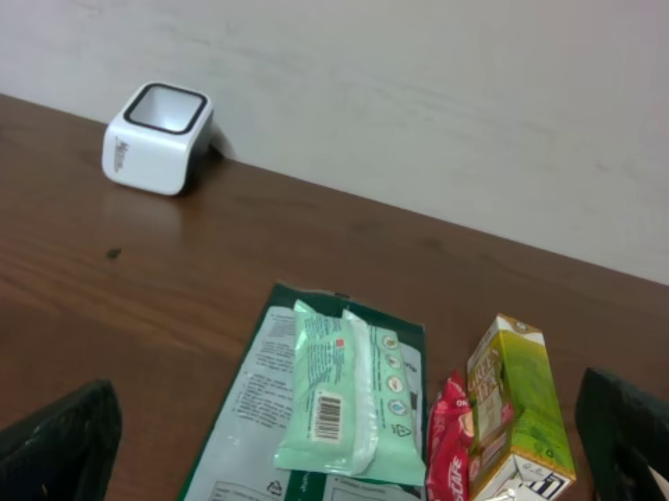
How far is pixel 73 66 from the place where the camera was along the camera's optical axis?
58.9cm

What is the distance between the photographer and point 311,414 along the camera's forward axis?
0.852 feet

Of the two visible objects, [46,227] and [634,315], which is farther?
[634,315]

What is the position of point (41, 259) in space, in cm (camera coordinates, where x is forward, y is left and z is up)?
(35.9, 23.3, -0.7)

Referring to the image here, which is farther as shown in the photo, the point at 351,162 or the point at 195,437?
the point at 351,162

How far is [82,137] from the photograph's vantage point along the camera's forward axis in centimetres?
56.6

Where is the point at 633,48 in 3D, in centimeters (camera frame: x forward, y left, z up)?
(49.5, -33.4, 22.7)

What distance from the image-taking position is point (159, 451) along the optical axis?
0.253 m

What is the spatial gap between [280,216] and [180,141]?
0.133 m

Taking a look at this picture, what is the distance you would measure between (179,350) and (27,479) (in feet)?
0.847

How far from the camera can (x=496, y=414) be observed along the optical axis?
0.290 m

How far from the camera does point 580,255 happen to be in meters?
0.626

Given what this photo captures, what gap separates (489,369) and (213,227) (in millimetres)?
294

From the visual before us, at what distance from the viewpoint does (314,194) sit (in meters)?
0.594

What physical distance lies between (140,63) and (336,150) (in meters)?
0.274

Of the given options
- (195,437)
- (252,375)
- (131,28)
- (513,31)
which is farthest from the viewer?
(131,28)

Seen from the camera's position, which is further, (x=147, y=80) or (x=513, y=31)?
(x=147, y=80)

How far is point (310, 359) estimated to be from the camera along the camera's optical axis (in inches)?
11.76

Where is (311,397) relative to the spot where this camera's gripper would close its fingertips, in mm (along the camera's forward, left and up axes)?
(173, 15, -53)

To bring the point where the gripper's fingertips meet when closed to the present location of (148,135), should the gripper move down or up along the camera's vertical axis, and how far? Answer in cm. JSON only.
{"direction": "up", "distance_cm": 15.3}

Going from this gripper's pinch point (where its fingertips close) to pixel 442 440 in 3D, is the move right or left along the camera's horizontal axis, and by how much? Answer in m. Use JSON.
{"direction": "right", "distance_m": 0.069}

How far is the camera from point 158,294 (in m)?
0.360

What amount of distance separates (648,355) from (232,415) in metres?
0.432

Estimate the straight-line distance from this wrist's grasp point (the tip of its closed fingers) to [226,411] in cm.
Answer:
20.2

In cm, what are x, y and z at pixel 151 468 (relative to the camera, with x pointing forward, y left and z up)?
(24.4, 9.9, -11.7)

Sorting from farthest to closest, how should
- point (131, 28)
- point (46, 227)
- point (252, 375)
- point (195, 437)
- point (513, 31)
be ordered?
point (131, 28)
point (513, 31)
point (46, 227)
point (252, 375)
point (195, 437)
